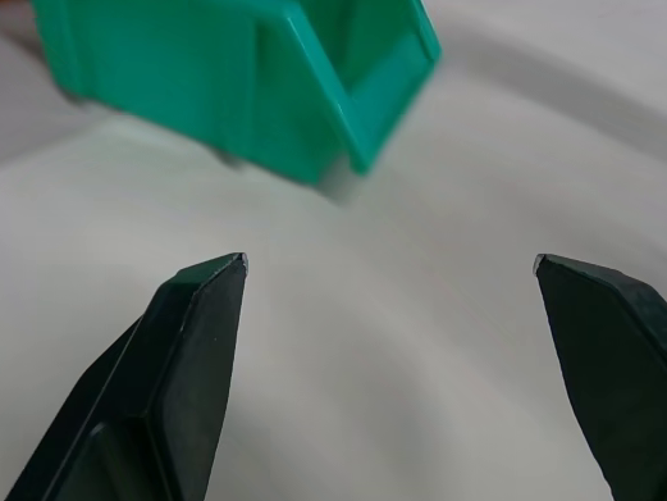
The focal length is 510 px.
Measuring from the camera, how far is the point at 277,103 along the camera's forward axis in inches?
7.53

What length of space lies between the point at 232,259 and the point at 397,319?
0.301ft

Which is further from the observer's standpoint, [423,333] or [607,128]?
[607,128]

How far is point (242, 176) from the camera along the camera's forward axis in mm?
215

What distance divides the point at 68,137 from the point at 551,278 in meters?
0.207

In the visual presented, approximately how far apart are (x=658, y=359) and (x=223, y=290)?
0.221 feet

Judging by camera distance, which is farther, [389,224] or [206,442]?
[389,224]

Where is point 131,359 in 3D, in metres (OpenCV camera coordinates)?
(-0.026, 0.014, 0.067)

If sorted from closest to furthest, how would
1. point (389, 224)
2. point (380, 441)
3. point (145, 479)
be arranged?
point (145, 479)
point (380, 441)
point (389, 224)

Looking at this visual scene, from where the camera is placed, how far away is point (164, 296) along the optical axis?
77mm

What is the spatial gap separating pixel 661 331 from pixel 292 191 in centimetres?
16.2

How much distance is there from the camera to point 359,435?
0.471ft

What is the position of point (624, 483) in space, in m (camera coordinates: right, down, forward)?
(0.042, 0.034, 0.072)

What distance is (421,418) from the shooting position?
0.149 meters

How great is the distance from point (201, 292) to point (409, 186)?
160 millimetres

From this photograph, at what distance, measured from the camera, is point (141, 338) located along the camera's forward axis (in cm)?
6.9

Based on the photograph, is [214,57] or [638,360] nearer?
[638,360]

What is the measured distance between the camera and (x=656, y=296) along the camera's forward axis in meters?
0.074

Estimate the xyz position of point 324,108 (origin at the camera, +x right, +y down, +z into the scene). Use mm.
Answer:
(-3, -51, 182)

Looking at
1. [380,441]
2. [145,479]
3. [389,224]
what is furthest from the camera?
[389,224]

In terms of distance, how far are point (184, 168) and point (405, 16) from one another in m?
0.133

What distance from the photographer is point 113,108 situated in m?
0.238

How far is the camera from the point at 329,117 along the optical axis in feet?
0.602
